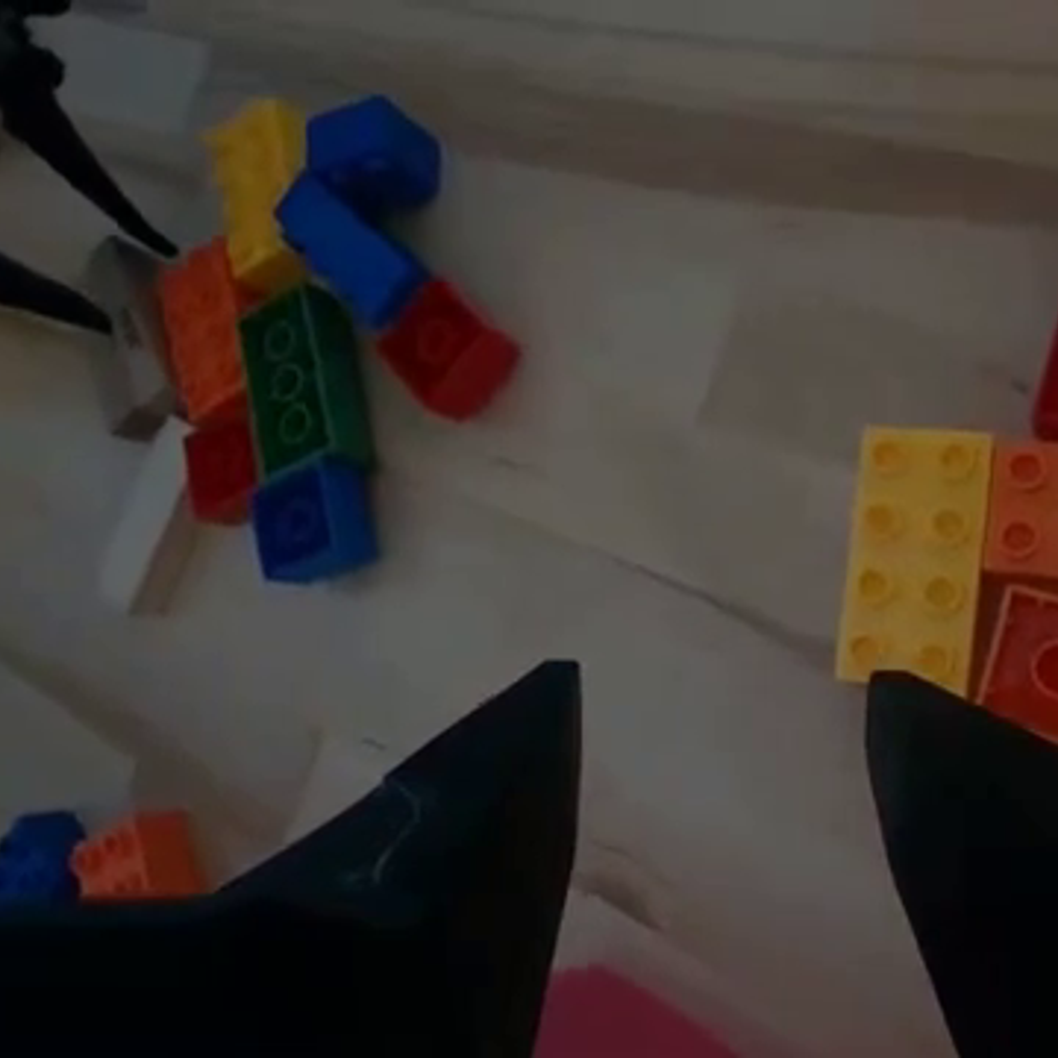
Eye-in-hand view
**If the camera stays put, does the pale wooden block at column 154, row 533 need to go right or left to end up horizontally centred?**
Right.

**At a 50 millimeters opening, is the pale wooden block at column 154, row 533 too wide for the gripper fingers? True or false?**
False.

